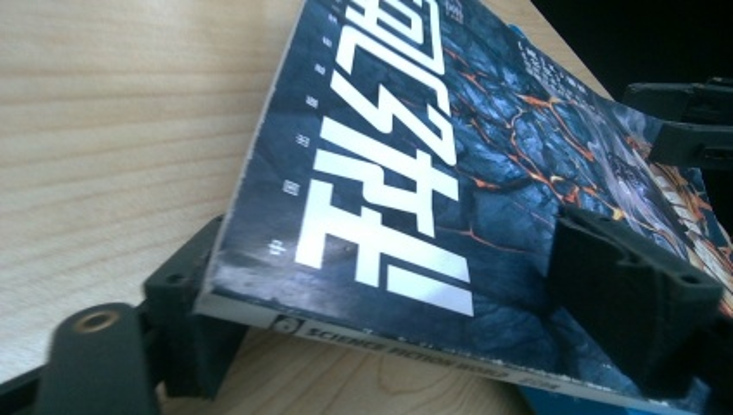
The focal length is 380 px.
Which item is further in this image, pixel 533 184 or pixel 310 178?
pixel 533 184

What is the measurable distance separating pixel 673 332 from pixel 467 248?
1.46 inches

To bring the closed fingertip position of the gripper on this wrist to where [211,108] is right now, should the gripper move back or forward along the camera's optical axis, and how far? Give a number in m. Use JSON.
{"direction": "forward", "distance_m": 0.029}

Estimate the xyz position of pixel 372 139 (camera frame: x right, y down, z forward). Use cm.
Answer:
(0.1, -1.5, 8.2)

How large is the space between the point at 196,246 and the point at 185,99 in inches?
3.51

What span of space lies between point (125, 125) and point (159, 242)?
0.043 m

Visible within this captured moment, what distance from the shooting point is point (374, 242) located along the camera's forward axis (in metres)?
0.068

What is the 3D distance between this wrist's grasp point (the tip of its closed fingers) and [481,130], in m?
0.040

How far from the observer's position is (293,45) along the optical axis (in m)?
0.086

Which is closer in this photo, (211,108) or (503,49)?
(211,108)

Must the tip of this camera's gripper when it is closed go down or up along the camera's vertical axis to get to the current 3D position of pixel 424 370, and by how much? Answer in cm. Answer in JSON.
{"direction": "down", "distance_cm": 5.1}

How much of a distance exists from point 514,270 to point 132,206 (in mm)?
106

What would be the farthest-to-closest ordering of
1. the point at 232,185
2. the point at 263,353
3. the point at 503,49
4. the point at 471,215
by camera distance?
the point at 503,49, the point at 232,185, the point at 263,353, the point at 471,215

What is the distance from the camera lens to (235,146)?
0.457 ft

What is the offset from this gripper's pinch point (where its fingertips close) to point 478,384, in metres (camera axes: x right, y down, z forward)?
(0.032, 0.060, 0.028)

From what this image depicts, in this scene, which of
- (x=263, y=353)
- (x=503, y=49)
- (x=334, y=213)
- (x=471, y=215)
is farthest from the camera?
(x=503, y=49)

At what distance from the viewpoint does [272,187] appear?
6.3 centimetres

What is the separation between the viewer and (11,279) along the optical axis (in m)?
0.087

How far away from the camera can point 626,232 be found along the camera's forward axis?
0.255 ft

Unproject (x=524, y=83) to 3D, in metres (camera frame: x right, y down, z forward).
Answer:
(0.073, -0.058, 0.174)

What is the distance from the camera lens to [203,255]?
68mm

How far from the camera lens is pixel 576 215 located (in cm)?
8.6

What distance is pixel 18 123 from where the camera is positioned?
0.344 ft

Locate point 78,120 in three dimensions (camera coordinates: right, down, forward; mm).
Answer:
(-88, -27, 114)

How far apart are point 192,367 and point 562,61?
49.5 centimetres

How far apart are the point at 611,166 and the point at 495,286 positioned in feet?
0.454

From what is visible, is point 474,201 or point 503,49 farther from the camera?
point 503,49
